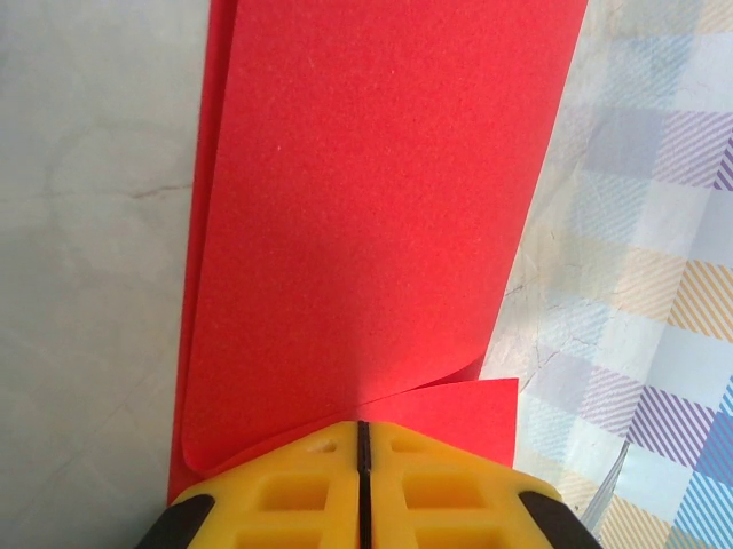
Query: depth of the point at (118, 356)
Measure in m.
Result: ~0.052 m.
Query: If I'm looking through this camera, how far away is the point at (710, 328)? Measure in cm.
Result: ~54.0 cm.
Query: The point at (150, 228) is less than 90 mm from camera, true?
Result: Yes.
